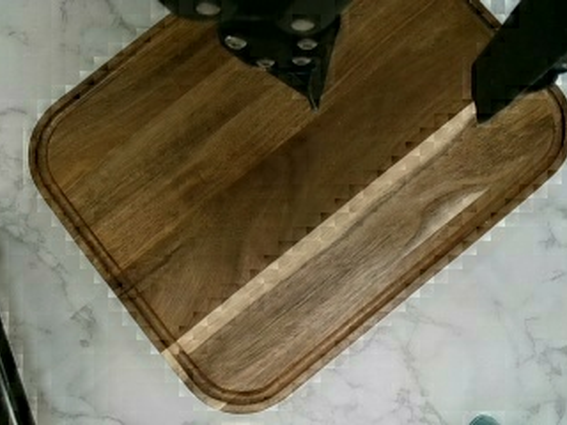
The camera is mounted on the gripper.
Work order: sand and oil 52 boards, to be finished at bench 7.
### What's the depth to pixel (7, 303)? Give it in inches. Number only.
18.4

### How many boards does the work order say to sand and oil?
52 boards

### Estimate how far from the lens pixel (282, 142) is. Give it in inches. Number only.
17.7

### In this picture, how far from the camera is the wooden tray at (282, 220)? Give it in inches. Number only.
17.5

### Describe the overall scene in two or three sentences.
A wooden board with rounded corners and a groove around its edge lies at an angle on a pale, marble-patterned surface. Dark gripper parts reach in from the top of the view, and a small part of a teal object shows at the bottom edge.

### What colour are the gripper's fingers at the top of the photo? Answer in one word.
Black

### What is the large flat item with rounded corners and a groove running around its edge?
A wooden cutting board

### Depth reading at pixel (18, 62)? Give it in inches. Number only.
19.2

